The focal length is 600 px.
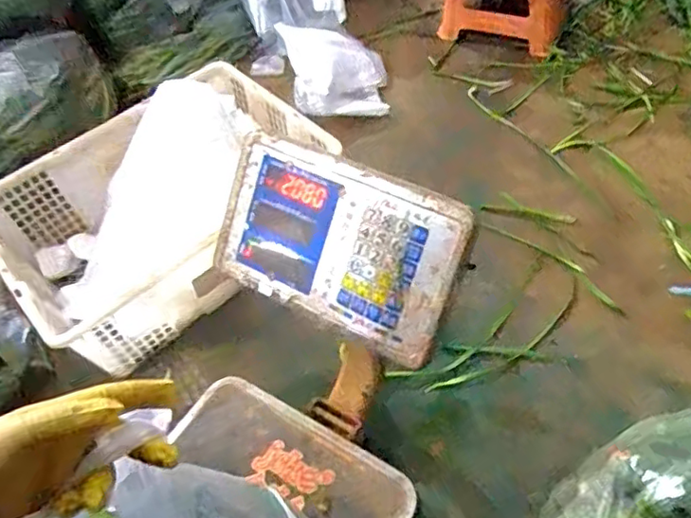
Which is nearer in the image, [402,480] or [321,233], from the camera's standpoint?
[321,233]

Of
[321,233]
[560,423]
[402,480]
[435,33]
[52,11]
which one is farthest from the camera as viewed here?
[435,33]

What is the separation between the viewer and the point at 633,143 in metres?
1.087

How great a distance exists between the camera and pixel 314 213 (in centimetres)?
56.5

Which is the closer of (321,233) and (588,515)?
(588,515)

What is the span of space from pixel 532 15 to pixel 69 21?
0.955 meters

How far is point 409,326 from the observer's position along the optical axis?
521mm

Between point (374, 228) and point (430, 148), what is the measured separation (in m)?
0.661

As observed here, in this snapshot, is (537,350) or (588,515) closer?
(588,515)

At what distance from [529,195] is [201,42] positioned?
0.833 metres

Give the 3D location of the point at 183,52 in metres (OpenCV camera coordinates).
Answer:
(-0.365, -0.468, 1.360)

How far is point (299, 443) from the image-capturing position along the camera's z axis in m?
0.716

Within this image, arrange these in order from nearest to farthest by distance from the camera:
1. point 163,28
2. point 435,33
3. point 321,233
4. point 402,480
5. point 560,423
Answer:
point 321,233 < point 402,480 < point 560,423 < point 163,28 < point 435,33

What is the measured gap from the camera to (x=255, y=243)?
0.595 m

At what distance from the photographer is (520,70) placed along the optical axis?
125.3 centimetres

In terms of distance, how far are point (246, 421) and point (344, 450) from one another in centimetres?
12.7

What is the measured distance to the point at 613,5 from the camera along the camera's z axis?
4.471ft

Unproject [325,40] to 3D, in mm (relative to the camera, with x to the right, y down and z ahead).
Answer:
(-43, -481, 1296)

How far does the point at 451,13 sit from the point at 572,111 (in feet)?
1.391

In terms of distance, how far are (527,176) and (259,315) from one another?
1.752 feet

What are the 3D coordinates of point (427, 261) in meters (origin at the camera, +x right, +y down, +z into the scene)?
(0.071, 0.002, 0.505)

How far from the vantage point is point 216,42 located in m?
1.382

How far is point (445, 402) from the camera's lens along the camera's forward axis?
835 millimetres
